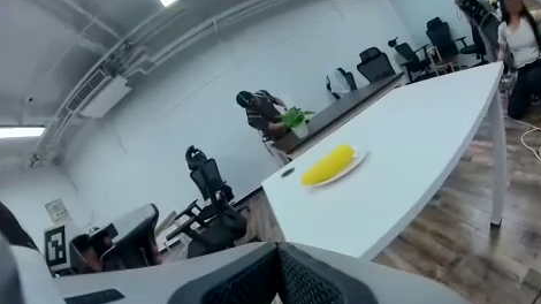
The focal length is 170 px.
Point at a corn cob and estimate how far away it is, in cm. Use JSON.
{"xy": [328, 165], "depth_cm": 42.9}
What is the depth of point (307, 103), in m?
3.051
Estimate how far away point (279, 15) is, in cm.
278.2
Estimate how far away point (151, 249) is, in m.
0.214
